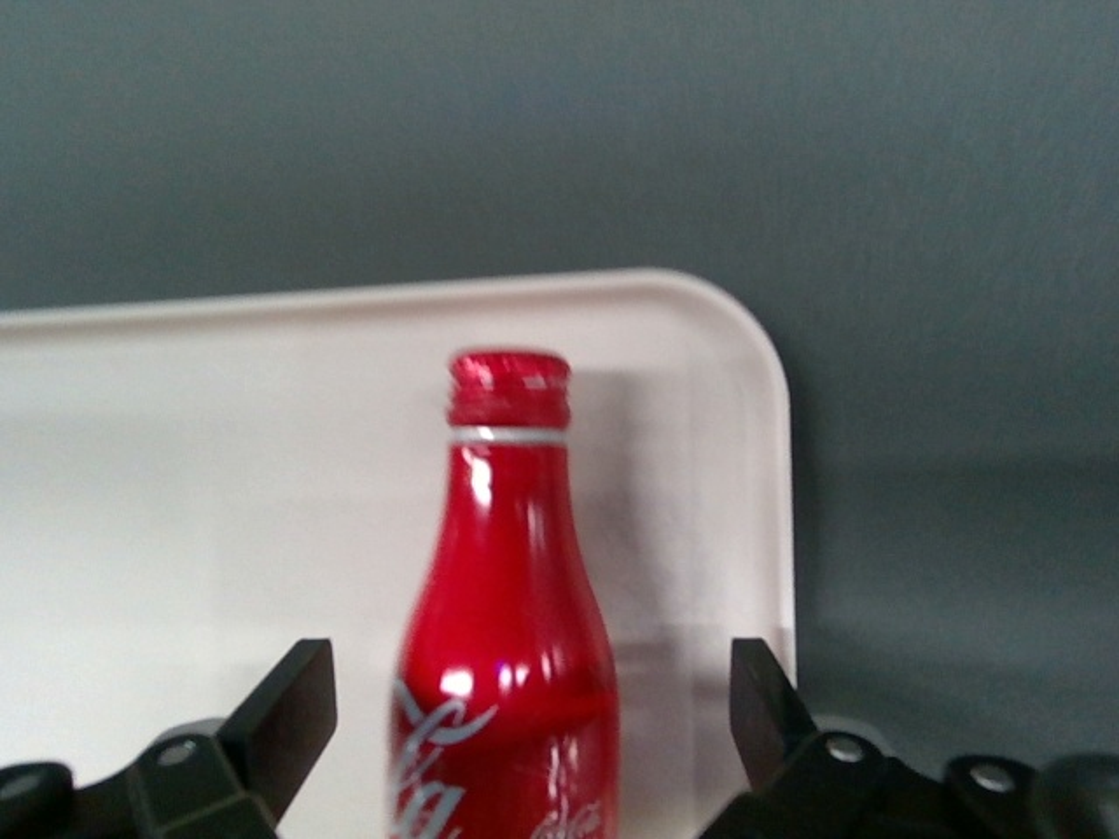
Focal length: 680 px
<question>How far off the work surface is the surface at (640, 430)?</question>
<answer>0 millimeters</answer>
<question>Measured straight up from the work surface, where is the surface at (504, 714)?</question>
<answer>48 millimeters</answer>
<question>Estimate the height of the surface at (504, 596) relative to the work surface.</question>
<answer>43 millimeters</answer>
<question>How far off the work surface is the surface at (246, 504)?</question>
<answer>0 millimeters</answer>
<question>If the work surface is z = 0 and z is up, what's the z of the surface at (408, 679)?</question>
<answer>43 millimeters</answer>
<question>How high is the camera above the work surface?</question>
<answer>184 millimeters</answer>
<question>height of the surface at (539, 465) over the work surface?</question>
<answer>35 millimeters</answer>
